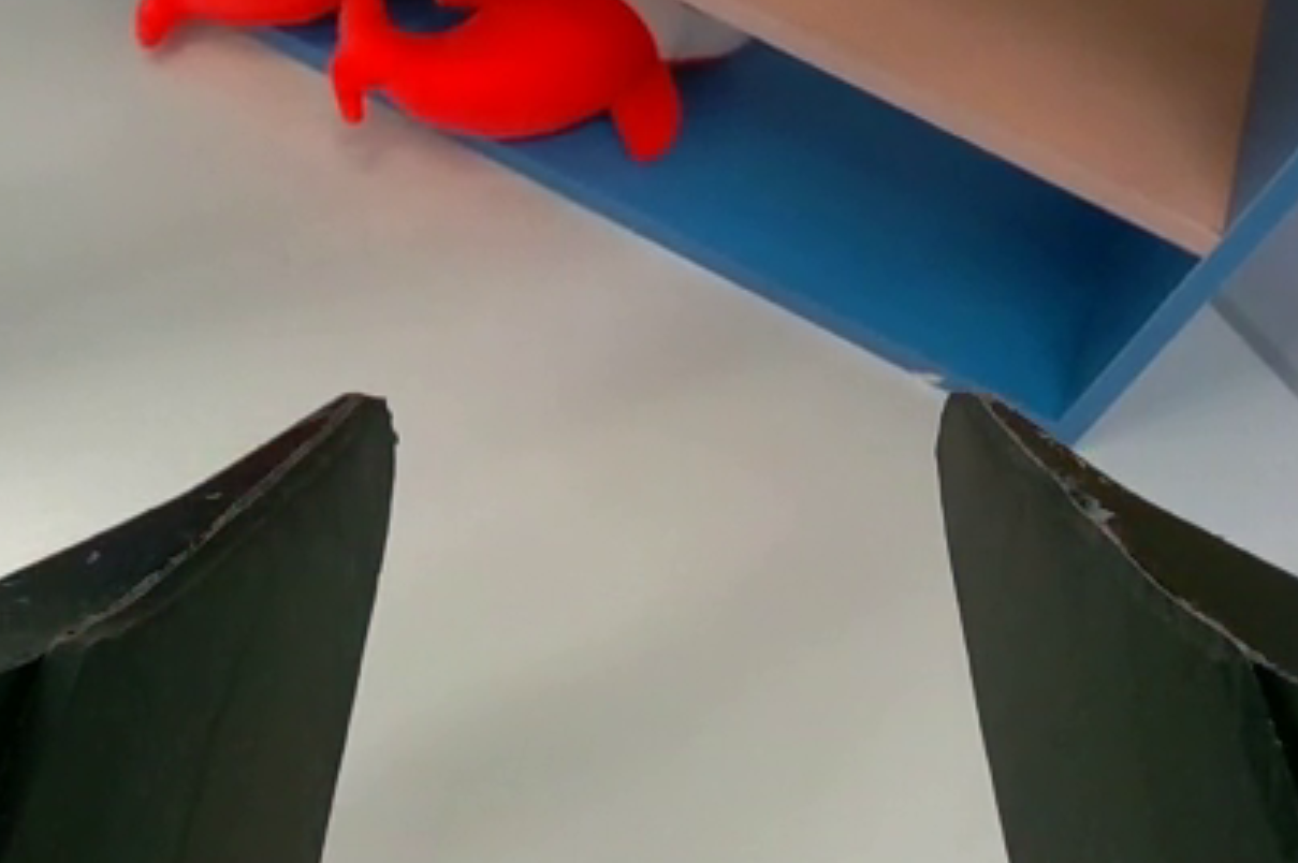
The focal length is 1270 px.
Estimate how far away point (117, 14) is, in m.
0.576
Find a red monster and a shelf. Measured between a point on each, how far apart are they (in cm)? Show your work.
Red monster: pixel (484, 11), depth ≈ 55.3 cm
Shelf: pixel (954, 223), depth ≈ 60.6 cm
Difference across the image ≈ 23.5 cm
Depth difference = 60.6 - 55.3 = 5.3 cm
Total distance = √(difference across the image² + depth difference²) = √(23.5² + 5.3²) = 24.1 cm
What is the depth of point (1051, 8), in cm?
51.0
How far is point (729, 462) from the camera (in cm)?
50.6
